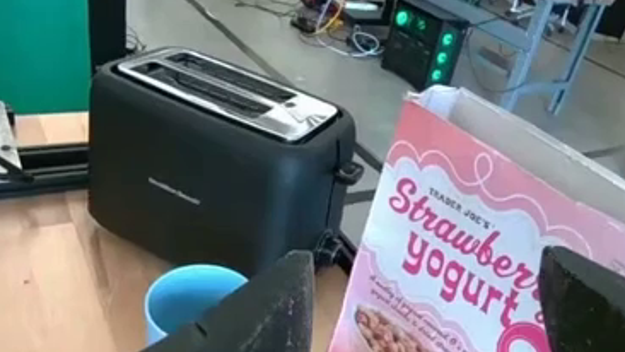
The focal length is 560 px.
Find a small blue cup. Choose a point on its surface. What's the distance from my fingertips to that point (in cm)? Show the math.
Where the fingertips would meet: at (417, 281), depth ~ 10.9 cm
Small blue cup: at (193, 286), depth ~ 41.6 cm
Ahead = object depth - fingertip depth = 41.6 - 10.9 = 30.7 cm
Right of the fingertips ~ -13.9 cm
Down from the fingertips ~ 5.6 cm
Distance = sqrt(ahead**2 + right**2 + down**2) = sqrt(30.7**2 + (-13.9)**2 + 5.6**2) = 34.2 cm
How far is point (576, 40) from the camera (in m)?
3.461
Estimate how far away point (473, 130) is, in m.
0.326
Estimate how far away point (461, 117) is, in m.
0.338
